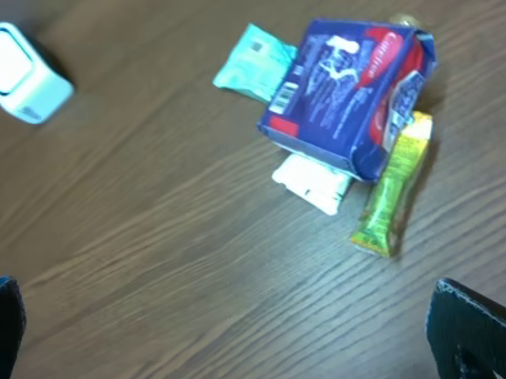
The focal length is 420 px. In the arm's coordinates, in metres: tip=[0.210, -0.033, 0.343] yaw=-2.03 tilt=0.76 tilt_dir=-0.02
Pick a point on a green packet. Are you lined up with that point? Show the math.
Green packet: at (374, 237)
Where the gripper would land, going straight down: (359, 265)
Gap right in the picture ≈ 0.019 m
Gap up in the picture ≈ 0.025 m
Picture right, in the arm's axes = (cos(yaw), sin(yaw)) = (cos(-2.03), sin(-2.03)) = (-0.443, -0.896)
Picture up, in the arm's axes = (-sin(yaw), cos(yaw)) = (0.896, -0.443)
Move = gap right × picture right + gap up × picture up = 0.019 × (-0.443, -0.896) + 0.025 × (0.896, -0.443) = (0.014, -0.028) m
Goal = tip + move = (0.210, -0.033) + (0.014, -0.028) = (0.224, -0.061) m
Length of the move = √(0.014² + (-0.028)²) = 0.031 m
Lined up (within 0.02 m)? 0.031 ≥ 0.02, so no
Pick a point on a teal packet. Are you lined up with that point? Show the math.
Teal packet: at (254, 70)
Where the gripper would land, going straight down: (359, 265)
Gap right in the picture ≈ -0.103 m
Gap up in the picture ≈ 0.222 m
Picture right, in the arm's axes = (cos(yaw), sin(yaw)) = (cos(-2.03), sin(-2.03)) = (-0.443, -0.896)
Picture up, in the arm's axes = (-sin(yaw), cos(yaw)) = (0.896, -0.443)
Move = gap right × picture right + gap up × picture up = -0.103 × (-0.443, -0.896) + 0.222 × (0.896, -0.443) = (0.245, -0.006) m
Goal = tip + move = (0.210, -0.033) + (0.245, -0.006) = (0.455, -0.039) m
Length of the move = √(0.245² + (-0.006)²) = 0.245 m
Lined up (within 0.02 m)? 0.245 ≥ 0.02, so no
